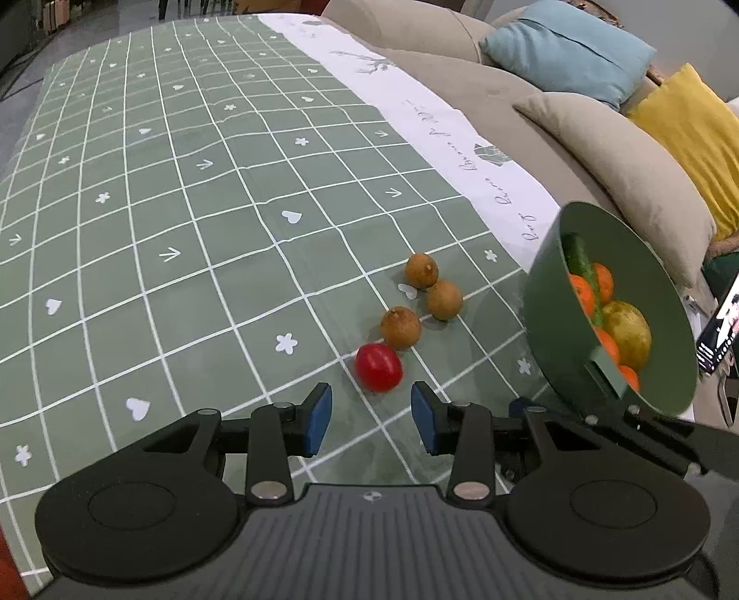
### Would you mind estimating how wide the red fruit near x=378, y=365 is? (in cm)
2.6 cm

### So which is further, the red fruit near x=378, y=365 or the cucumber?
the cucumber

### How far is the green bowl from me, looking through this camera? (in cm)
18.5 cm

